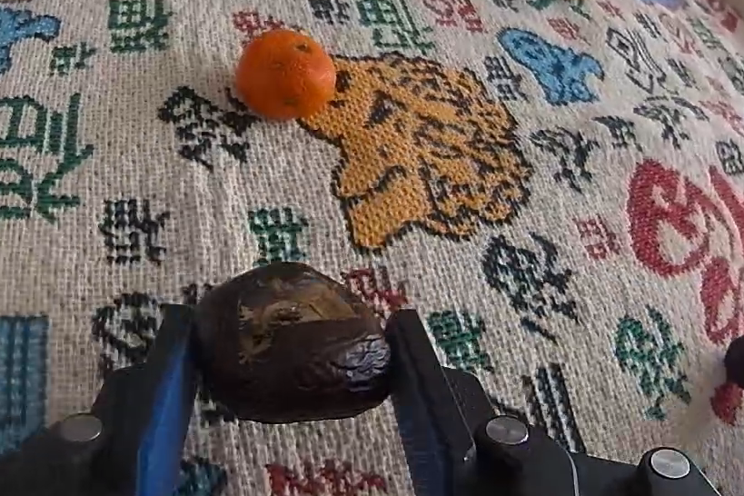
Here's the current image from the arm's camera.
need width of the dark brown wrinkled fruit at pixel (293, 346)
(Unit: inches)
1.3 inches

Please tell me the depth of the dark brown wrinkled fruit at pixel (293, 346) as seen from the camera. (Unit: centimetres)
10.1 centimetres

